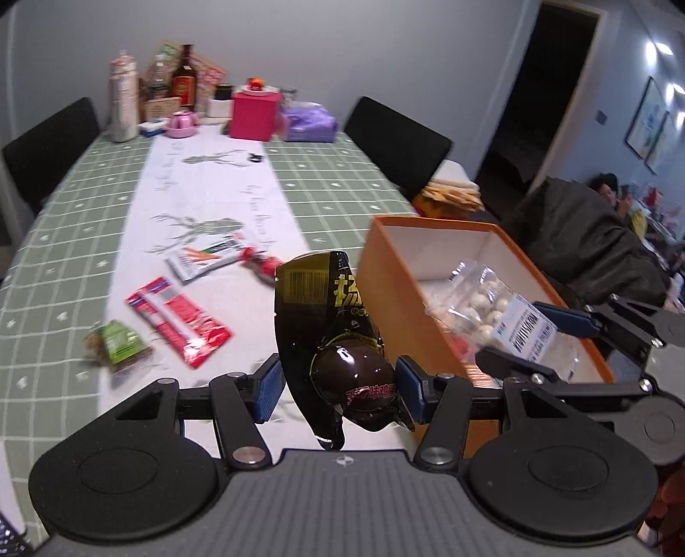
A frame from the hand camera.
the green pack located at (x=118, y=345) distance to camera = 25.7 cm.
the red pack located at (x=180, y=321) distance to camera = 32.1 cm.
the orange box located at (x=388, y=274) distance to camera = 34.0 cm.
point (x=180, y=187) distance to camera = 53.2 cm.
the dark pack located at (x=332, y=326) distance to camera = 13.7 cm.
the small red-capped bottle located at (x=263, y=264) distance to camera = 39.8 cm.
